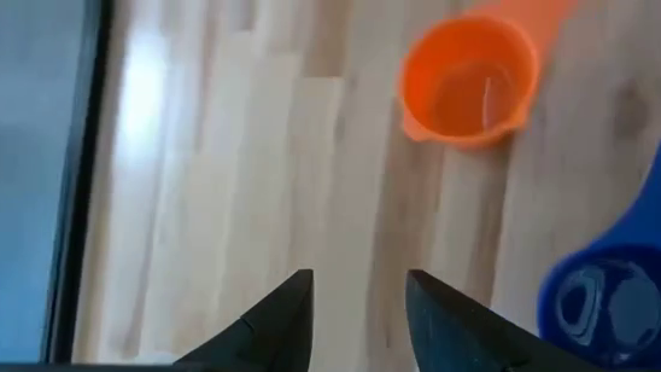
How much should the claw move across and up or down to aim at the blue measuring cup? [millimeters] 166 millimetres to the right and 66 millimetres down
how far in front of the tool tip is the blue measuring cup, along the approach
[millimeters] 105 millimetres
